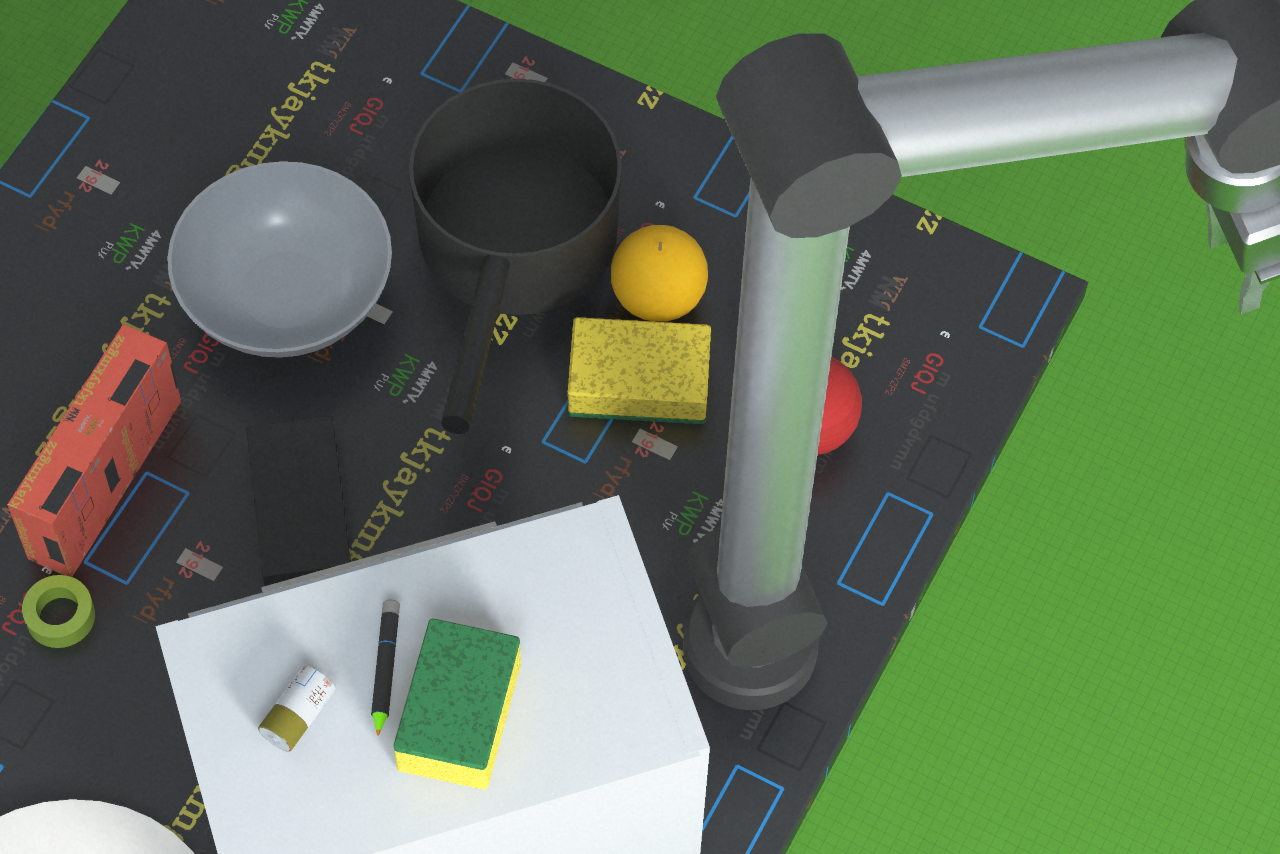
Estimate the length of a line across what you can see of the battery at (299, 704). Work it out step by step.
Physical size ~ 5.4 cm
Opposite edges: (271, 743), (321, 674)
Size in pixels = sqrt((321 - 271)**2 + (743 - 674)**2) = 85 px
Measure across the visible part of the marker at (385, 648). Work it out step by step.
Physical size ~ 9.2 cm
Opposite edges: (377, 735), (391, 600)
Size in pixels = sqrt((391 - 377)**2 + (735 - 600)**2) = 136 px
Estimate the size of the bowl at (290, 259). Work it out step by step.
Physical size ~ 17.8 cm
Opposite edges: (168, 259), (390, 259)
Size in pixels = 390 - 168 = 222 px
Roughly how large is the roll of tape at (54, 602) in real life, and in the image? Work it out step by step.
Physical size ~ 5.7 cm
Opposite edges: (45, 578), (72, 644)
Size in pixels = sqrt((72 - 45)**2 + (644 - 578)**2) = 71 px
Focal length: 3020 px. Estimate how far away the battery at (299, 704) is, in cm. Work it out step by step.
Distance = focal length * physical size / size in pixels = 3020 * 5.4 / 85 = 191.9 cm
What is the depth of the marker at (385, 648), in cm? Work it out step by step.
Distance = focal length * physical size / size in pixels = 3020 * 9.2 / 136 = 204.3 cm
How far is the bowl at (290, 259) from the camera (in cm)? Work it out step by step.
Distance = focal length * physical size / size in pixels = 3020 * 17.8 / 222 = 242.1 cm
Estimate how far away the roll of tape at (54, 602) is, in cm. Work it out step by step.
Distance = focal length * physical size / size in pixels = 3020 * 5.7 / 71 = 242.5 cm
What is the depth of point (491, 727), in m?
1.902
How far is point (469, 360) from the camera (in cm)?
231.1
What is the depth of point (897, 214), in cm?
251.6
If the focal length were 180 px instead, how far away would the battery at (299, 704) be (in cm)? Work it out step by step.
Distance = focal length * physical size / size in pixels = 180 * 5.4 / 85 = 11.4 cm
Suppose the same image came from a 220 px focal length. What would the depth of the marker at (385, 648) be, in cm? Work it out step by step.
Distance = focal length * physical size / size in pixels = 220 * 9.2 / 136 = 14.9 cm
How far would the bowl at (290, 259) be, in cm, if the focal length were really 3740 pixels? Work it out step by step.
Distance = focal length * physical size / size in pixels = 3740 * 17.8 / 222 = 299.9 cm
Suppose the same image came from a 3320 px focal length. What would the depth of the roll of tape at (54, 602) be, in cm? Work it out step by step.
Distance = focal length * physical size / size in pixels = 3320 * 5.7 / 71 = 266.5 cm
